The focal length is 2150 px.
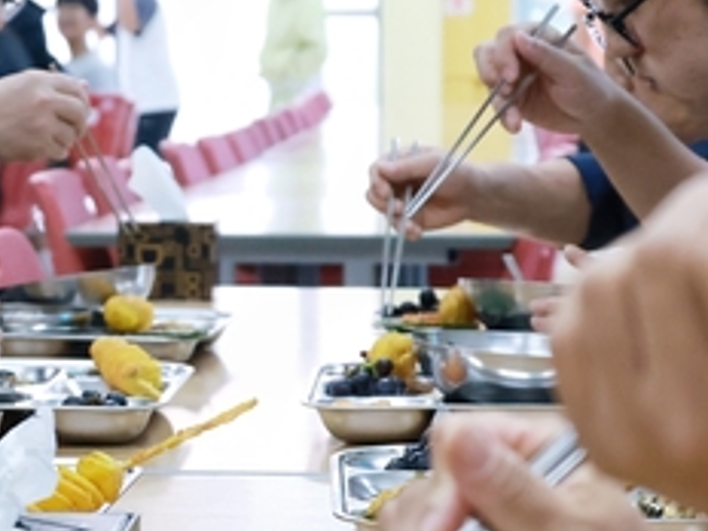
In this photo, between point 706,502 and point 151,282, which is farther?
point 151,282

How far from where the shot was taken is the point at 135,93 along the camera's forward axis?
1121 centimetres

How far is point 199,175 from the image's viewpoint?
22.6 ft

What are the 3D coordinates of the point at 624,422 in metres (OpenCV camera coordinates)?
(0.09, 0.05, 0.75)

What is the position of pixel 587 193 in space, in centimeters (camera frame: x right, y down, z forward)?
(41, -13, 379)

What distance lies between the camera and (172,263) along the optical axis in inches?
158

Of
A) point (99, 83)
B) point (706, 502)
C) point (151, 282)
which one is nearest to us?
point (706, 502)

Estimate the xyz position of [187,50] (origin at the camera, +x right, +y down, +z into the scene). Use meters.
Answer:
(-1.11, -1.43, 14.21)

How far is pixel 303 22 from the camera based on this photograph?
487 inches

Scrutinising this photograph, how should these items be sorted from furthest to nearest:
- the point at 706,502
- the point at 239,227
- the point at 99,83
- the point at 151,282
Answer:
the point at 99,83
the point at 239,227
the point at 151,282
the point at 706,502

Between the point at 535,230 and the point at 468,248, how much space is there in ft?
2.90

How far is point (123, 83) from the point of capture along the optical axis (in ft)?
37.5

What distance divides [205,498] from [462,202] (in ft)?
4.66

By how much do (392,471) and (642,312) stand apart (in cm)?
152

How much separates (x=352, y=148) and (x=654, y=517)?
6.98 metres

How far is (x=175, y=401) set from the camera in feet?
9.84

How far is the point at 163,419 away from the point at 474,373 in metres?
0.41

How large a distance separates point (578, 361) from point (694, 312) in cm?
6

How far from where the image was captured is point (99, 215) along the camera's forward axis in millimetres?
5300

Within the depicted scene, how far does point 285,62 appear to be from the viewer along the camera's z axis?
12479mm

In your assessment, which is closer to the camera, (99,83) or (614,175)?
(614,175)

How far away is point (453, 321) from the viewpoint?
11.4ft

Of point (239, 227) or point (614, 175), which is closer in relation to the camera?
point (614, 175)
